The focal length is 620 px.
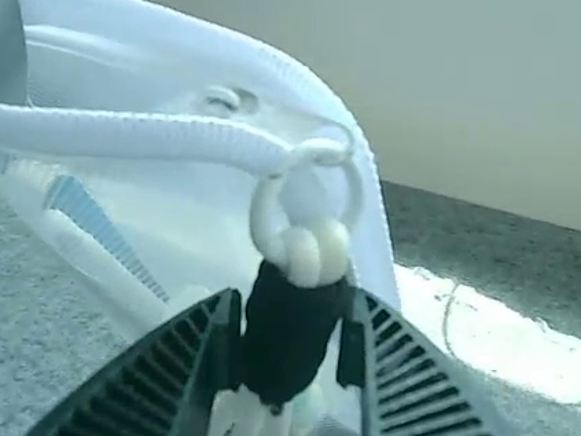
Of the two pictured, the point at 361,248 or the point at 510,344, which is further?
the point at 510,344

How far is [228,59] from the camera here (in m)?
0.128

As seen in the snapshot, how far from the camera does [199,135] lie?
11.9cm

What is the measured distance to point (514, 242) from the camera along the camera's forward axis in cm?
42.8

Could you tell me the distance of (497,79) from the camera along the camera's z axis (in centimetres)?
42.9

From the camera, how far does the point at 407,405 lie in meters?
0.095

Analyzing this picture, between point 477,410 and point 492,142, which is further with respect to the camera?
point 492,142

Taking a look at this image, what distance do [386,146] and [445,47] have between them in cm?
9.4

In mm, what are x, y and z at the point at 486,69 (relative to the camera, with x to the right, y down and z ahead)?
(137, -104, 430)

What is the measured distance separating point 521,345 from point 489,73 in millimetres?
193

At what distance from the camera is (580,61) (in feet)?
1.301

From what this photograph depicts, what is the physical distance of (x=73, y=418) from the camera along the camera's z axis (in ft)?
0.290

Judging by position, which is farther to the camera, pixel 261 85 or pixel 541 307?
pixel 541 307

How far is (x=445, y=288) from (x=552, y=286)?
6.6 cm

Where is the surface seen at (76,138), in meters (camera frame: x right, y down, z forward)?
(-0.044, -0.016, 0.126)

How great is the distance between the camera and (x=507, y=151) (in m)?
0.448

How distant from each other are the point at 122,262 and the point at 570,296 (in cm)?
28.9
